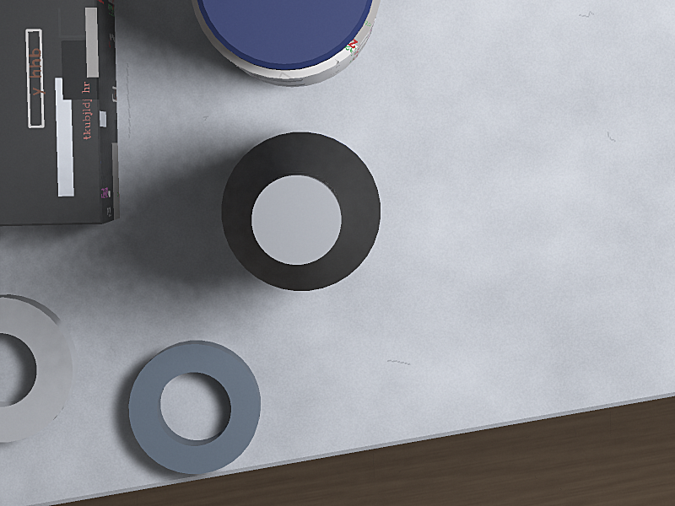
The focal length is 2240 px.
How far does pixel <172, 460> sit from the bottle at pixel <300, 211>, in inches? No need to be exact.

The direct distance between the bottle at pixel <300, 211> and pixel <172, 460> works out to 10 inches.

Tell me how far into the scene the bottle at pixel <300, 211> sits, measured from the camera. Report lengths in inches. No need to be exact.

Seen from the camera, the bottle at pixel <300, 211> lies at a depth of 29 inches.

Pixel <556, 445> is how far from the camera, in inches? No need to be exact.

Seen from the camera, pixel <556, 445> lies at a depth of 71 inches.

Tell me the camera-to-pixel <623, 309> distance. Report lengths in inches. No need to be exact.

Pixel <623, 309> sits 39 inches from the camera.

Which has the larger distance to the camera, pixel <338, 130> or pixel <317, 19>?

Between pixel <338, 130> and pixel <317, 19>, the greater distance from the camera belongs to pixel <338, 130>.

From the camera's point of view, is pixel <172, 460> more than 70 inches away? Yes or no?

No.

